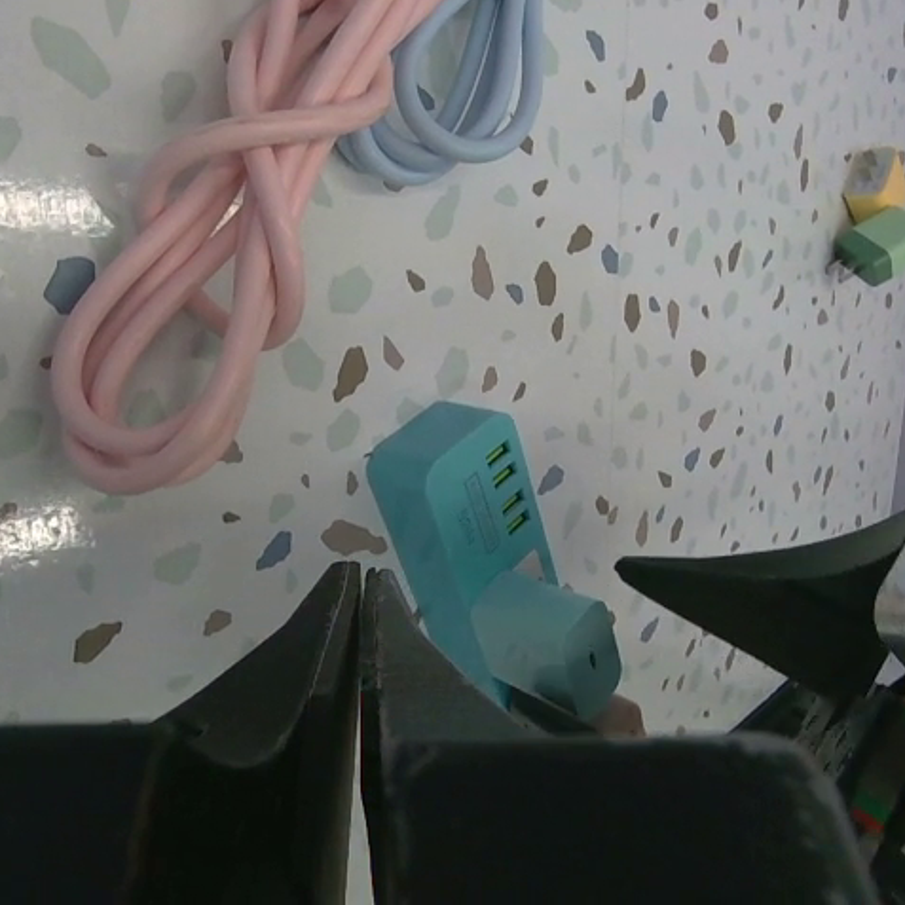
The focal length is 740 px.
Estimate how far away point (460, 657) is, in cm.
28.9
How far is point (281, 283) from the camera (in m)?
0.18
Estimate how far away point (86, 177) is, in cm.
18.8
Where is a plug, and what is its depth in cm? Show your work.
Pixel: (452, 486)
Endpoints: (416, 420), (560, 704)
Apparent span = √((560 − 416)² + (704 − 420)²) = 318 px
Actual span ≈ 11.2 cm
Depth = focal length × actual span ÷ apparent span = 740 × 11.2 ÷ 318 = 26.1 cm
